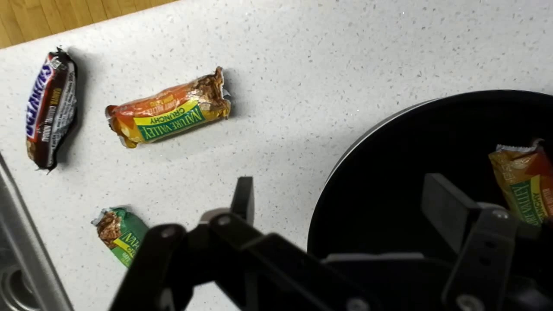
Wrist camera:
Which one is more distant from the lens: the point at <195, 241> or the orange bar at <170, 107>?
The orange bar at <170, 107> is farther.
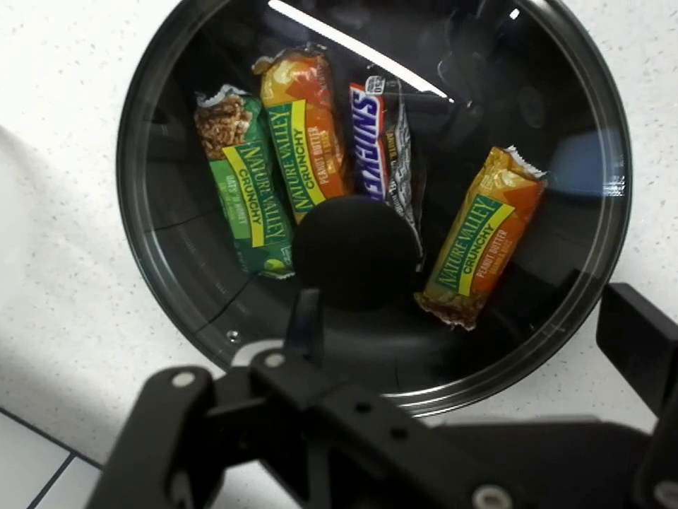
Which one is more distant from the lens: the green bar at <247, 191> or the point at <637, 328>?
The green bar at <247, 191> is farther.
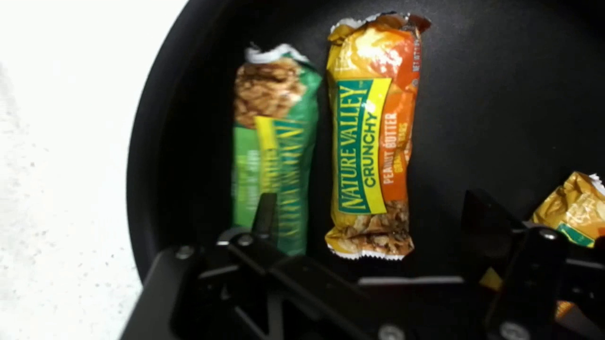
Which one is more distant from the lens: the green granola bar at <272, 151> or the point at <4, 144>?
The point at <4, 144> is farther.
